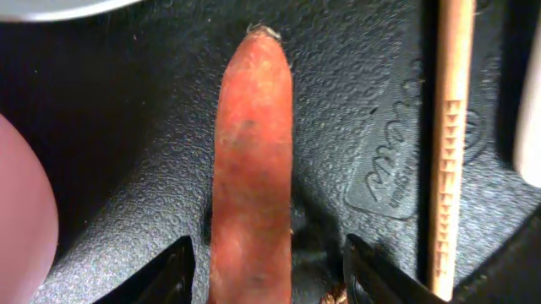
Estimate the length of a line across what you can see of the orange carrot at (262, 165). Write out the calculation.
True span ≈ 2.2 cm
Opposite edges: (215, 165), (291, 166)
Span in the image = √((291 - 215)² + (166 - 165)²) = 76 px
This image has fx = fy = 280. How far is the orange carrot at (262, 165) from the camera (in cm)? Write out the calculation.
Distance from the camera = focal length × true span / span in the image = 280 × 2.2 / 76 = 8.1 cm
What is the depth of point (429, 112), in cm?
8.9
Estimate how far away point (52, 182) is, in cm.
10.0
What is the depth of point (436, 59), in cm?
8.5
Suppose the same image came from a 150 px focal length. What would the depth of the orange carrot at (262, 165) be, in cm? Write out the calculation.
Distance from the camera = focal length × true span / span in the image = 150 × 2.2 / 76 = 4.3 cm
